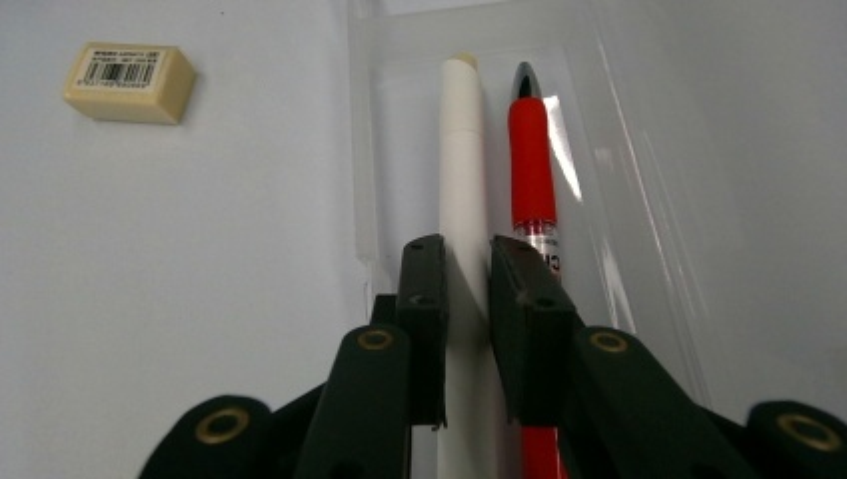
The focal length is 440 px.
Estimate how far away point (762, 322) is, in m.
0.109
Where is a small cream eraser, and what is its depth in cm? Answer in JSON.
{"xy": [130, 80], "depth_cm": 13.4}
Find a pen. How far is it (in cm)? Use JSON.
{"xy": [534, 198], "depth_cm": 11.1}
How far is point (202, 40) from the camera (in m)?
0.152
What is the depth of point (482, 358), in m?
0.085
